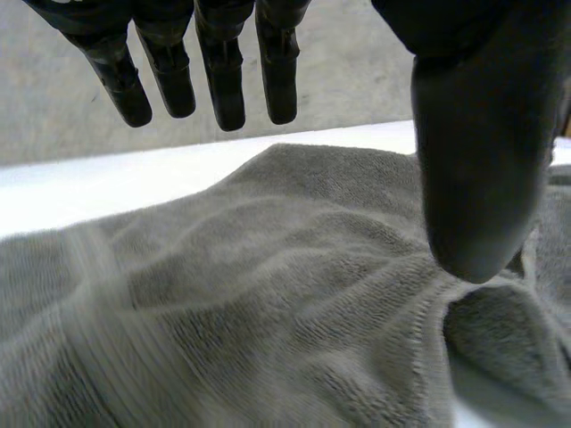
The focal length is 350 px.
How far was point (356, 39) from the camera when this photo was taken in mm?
784

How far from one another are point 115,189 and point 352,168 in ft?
1.078

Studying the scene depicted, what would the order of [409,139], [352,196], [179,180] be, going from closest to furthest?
[352,196]
[179,180]
[409,139]

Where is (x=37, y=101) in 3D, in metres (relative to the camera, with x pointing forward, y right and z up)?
(0.591, -0.423, 0.198)

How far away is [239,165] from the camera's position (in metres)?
0.593

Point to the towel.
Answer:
[268, 285]

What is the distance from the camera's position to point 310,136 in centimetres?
77.1

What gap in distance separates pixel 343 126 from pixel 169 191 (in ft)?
1.697

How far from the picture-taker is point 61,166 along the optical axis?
601 mm

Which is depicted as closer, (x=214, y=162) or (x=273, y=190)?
(x=273, y=190)

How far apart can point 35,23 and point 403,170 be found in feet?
2.009

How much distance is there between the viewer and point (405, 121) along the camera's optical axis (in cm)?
91.2

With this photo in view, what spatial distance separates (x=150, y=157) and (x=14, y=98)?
0.751ft

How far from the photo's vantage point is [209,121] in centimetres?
72.2

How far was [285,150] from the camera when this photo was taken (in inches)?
15.84

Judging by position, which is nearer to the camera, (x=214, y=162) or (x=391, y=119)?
(x=214, y=162)

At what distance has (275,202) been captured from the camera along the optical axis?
0.341 meters

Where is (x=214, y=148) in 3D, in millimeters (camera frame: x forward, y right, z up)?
(694, -142, 136)
